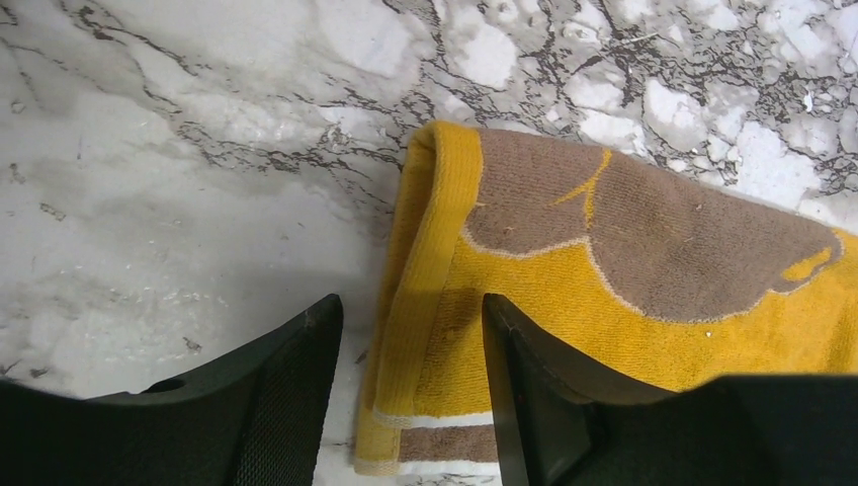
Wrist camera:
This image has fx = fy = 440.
Query: Under 50 mm from my fingertips to the towel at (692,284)?
Result: No.
